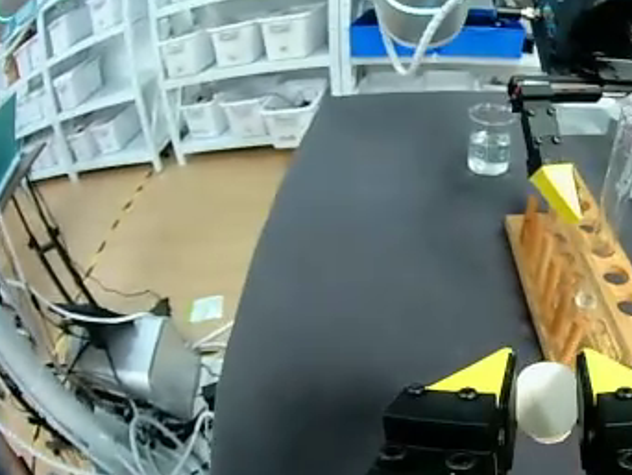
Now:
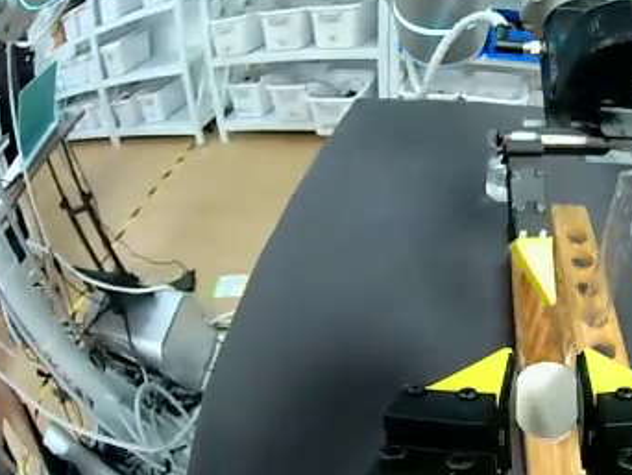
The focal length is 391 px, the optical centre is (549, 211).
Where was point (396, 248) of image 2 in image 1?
[394, 225]
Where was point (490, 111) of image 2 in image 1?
[457, 98]
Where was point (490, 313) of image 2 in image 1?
[496, 271]
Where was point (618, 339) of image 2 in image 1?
[627, 266]
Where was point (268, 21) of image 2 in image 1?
[219, 37]
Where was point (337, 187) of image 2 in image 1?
[323, 177]
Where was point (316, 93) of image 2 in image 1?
[271, 106]
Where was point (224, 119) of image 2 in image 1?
[180, 142]
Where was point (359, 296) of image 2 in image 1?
[366, 271]
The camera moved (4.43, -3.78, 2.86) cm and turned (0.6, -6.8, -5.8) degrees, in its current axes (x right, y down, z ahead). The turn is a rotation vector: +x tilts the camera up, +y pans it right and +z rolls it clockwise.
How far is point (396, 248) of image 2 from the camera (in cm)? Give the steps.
Match in image 1: (394, 225)
Lens distortion: too large to triangulate
Depth by eye ≈ 42.1 cm
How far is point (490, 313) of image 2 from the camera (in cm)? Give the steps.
Match in image 1: (496, 271)
Lens distortion: small
Without the rotation = (496, 271) rotated by (-0.6, 6.8, 5.8) degrees = (537, 271)
Parallax in x = 537 − 490 = 47 px
Pixels from centre = 537 − 549 = -12 px
Depth = (focal length × move right − pixels from centre × move ahead) ÷ parallax = (391 × 4.43 − (-12) × 2.86) ÷ 47 = (1732.13 − (-34.32)) ÷ 47 = 1766.45 ÷ 47 = 37.6 cm
